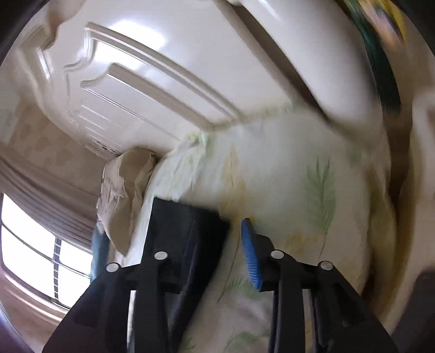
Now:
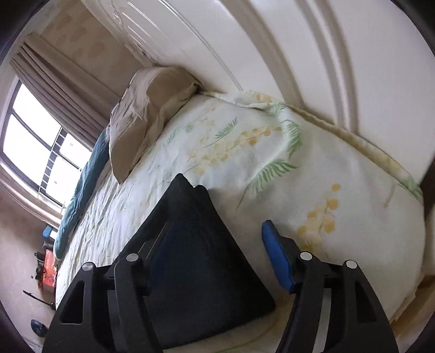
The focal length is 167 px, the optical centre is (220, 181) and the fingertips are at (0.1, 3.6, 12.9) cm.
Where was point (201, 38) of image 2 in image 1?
[142, 118]
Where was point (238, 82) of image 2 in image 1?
[176, 137]
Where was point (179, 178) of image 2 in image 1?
[156, 200]
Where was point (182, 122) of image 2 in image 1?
[153, 184]
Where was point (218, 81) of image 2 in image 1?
[165, 144]
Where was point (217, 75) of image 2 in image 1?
[162, 140]
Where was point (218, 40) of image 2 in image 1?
[150, 114]
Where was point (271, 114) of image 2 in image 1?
[197, 141]
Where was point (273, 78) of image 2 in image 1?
[188, 120]
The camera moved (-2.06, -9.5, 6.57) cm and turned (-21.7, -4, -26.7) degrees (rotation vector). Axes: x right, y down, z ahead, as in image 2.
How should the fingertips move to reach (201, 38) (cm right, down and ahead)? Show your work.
Match in image 1: (142, 118)
Lens distortion: too large to triangulate
Estimated depth ≈ 16.6 cm
Right of the camera ≈ -2.6 cm
Down from the camera ≈ -19.6 cm
Offset = (right, down, depth) - fingertips = (-2.6, -19.6, 16.6) - (0.1, 3.6, 12.9) = (-2.7, -23.2, 3.7) cm
Between the fingers? no
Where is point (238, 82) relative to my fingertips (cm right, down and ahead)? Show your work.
Match in image 1: (176, 137)
Lens distortion: too large to triangulate
Estimated depth ≈ 21.2 cm
Right of the camera ≈ 2.6 cm
Down from the camera ≈ -14.4 cm
Offset = (right, down, depth) - fingertips = (2.6, -14.4, 21.2) - (0.1, 3.6, 12.9) = (2.5, -18.0, 8.3) cm
Between the fingers? no
